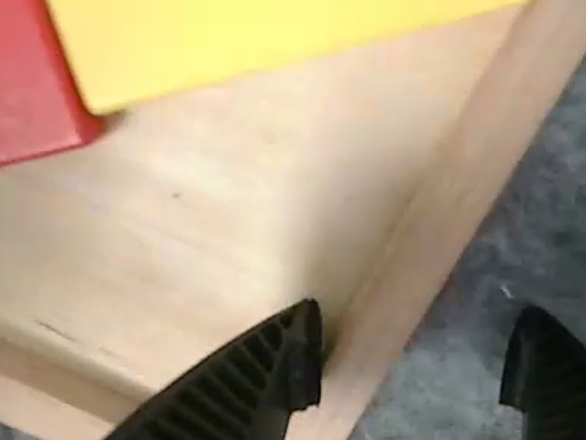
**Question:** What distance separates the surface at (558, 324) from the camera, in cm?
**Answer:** 11.1 centimeters

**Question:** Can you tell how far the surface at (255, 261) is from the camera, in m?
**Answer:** 0.126 meters

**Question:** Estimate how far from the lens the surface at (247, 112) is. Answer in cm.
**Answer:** 11.8 centimeters

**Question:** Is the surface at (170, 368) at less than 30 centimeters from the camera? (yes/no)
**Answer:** yes

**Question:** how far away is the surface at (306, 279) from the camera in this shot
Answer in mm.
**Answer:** 125 millimeters

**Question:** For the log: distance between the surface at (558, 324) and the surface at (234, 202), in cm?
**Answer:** 6.0 centimeters

